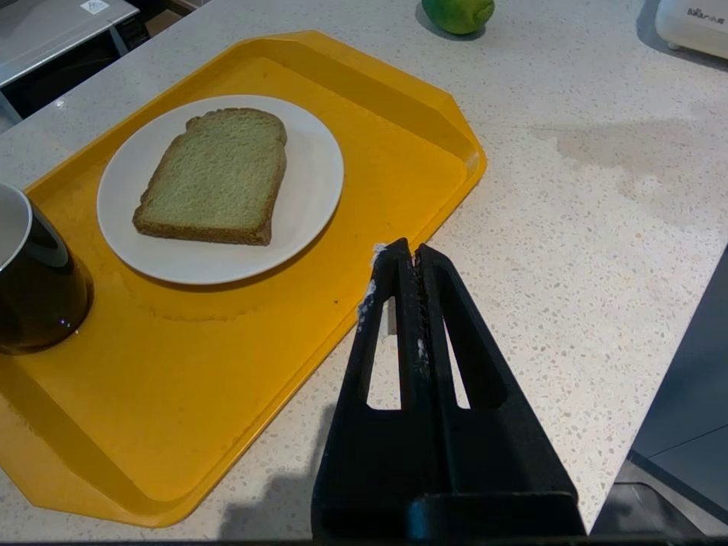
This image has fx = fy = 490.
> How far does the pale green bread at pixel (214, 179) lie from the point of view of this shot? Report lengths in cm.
39.7 centimetres
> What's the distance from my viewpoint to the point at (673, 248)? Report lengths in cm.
39.2 centimetres
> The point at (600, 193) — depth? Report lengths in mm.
423 millimetres
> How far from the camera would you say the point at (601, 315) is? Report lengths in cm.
36.2 centimetres
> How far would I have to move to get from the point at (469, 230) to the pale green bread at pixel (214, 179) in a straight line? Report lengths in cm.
20.9 centimetres
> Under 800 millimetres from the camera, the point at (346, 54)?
Yes
